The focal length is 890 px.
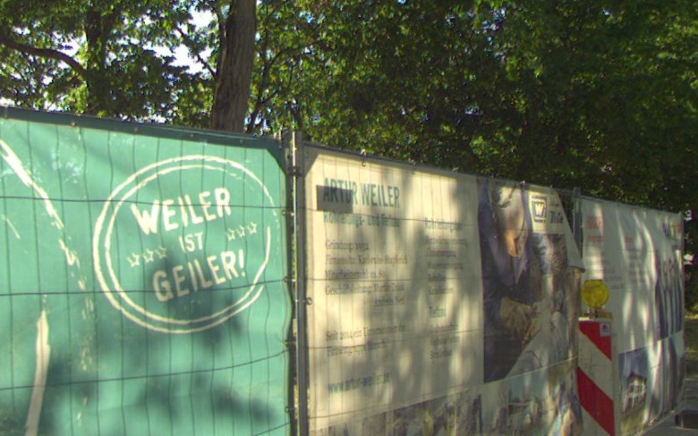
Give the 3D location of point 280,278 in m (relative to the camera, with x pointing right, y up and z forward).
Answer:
(-0.26, -0.22, 3.34)

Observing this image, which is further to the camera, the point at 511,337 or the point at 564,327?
the point at 564,327

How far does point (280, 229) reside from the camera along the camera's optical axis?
3367 mm

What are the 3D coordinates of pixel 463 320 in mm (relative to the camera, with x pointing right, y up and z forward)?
(545, -496, 4684)

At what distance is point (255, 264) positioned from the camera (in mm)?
3244

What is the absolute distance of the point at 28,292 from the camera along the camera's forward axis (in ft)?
8.02

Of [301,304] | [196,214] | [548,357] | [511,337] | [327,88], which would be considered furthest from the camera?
[327,88]

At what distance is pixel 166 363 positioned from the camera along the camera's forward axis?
27.0ft

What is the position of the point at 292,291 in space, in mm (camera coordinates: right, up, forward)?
(-217, -268, 3381)

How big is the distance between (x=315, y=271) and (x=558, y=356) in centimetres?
302

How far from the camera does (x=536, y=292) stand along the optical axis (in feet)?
18.2

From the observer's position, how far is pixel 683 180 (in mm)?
20708

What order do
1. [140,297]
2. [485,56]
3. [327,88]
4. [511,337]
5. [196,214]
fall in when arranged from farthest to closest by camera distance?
[327,88]
[485,56]
[511,337]
[196,214]
[140,297]

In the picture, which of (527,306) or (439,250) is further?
(527,306)

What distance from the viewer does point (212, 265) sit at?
3057 mm

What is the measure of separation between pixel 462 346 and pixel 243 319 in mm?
1820

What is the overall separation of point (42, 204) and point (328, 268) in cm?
138

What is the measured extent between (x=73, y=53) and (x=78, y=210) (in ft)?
38.6

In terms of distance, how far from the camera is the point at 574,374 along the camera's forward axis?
6199mm

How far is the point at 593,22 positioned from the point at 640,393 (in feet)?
34.8

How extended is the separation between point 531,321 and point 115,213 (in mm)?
3315

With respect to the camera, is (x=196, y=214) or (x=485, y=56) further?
(x=485, y=56)

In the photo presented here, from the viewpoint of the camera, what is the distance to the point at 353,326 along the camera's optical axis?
374cm
